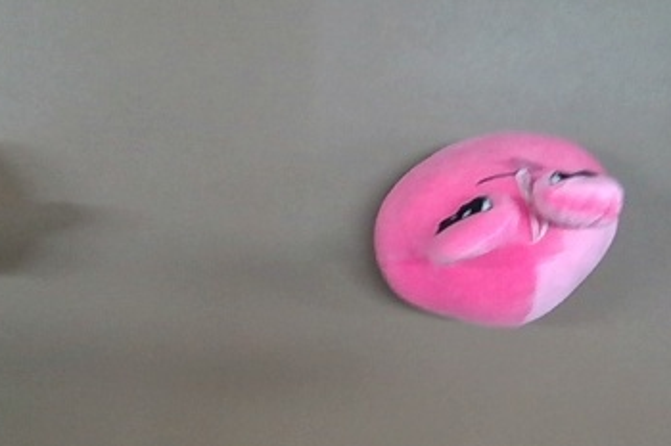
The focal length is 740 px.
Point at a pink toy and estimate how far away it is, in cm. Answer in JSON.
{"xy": [501, 223], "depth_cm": 48.9}
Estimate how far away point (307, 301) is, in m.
0.69
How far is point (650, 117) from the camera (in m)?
0.63
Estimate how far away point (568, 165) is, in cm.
54.5
